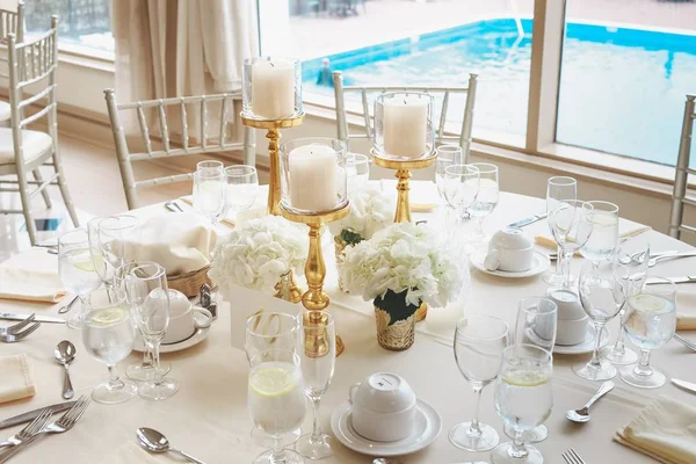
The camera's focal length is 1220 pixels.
Operator: When you look at this picture and think about how far things are from the camera, which would you say is nearer, the wine glass at [316, 376] or the white folded napkin at [175, 243]?
[1] the wine glass
[2] the white folded napkin
Robot: [1]
Operator: Depth to the white flower arrangement at [404, 267], please.
[1] 0.86 m
[2] 8.28 m
[3] 1.82 m
[4] 3.89 m
Robot: [3]
Operator: Distance between the white flower arrangement at [404, 267] and the white folded napkin at [175, 243] please
[1] 2.56 m
[2] 0.46 m
[3] 0.81 m
[4] 1.44 m
Robot: [2]
Operator: What is the direct line distance between the spot at pixel [33, 338] and the white saucer at [396, 448]?
[1] 0.20 m
[2] 0.66 m
[3] 0.37 m
[4] 0.11 m
Robot: [2]
Operator: Depth order question: does the spot at pixel [33, 338] come after the white saucer at [396, 448] going away from the camera?
[1] Yes
[2] No
Robot: [1]
